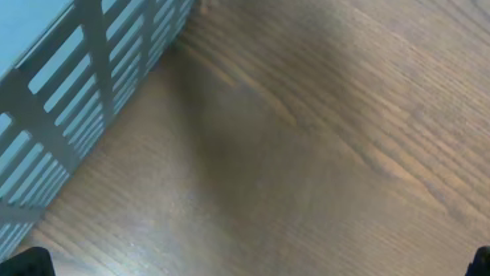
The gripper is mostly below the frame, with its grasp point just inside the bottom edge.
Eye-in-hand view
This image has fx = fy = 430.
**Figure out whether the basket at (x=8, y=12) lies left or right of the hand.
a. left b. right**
a. left

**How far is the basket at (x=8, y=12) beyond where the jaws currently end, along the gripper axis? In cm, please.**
2.1 cm

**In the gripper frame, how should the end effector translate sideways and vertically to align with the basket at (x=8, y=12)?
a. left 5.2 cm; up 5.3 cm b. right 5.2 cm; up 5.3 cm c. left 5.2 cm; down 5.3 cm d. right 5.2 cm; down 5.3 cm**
a. left 5.2 cm; up 5.3 cm

